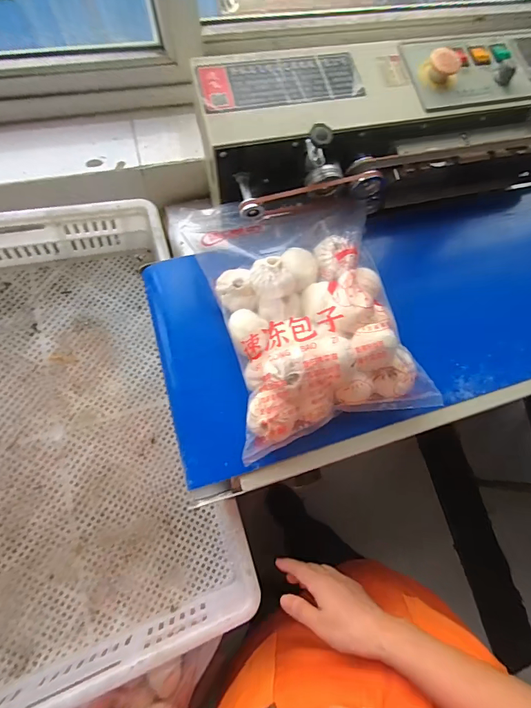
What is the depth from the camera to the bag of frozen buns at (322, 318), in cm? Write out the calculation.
Edge pixels: (181, 208), (262, 458)
Physical size parallel to the image plane ≈ 30.6 cm
Size in the image = √((262 − 181)² + (458 − 208)²) = 263 px
Focal length ≈ 390 px
Depth = focal length × physical size ÷ size in the image = 390 × 30.6 ÷ 263 = 45.4 cm
